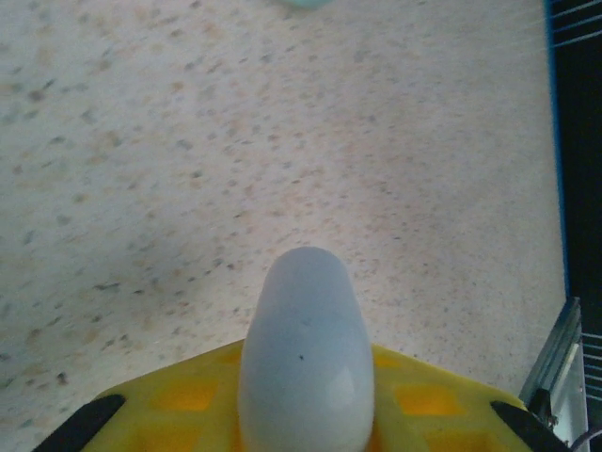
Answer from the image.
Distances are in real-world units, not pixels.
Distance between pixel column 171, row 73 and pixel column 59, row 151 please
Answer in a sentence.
The distance from pixel column 171, row 73 to pixel column 59, row 151 is 0.043 m.
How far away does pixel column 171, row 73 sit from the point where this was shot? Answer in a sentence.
Looking through the camera, pixel column 171, row 73 is about 0.120 m away.
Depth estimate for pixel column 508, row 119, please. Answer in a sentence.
The range from the camera to pixel column 508, row 119 is 0.344 m.
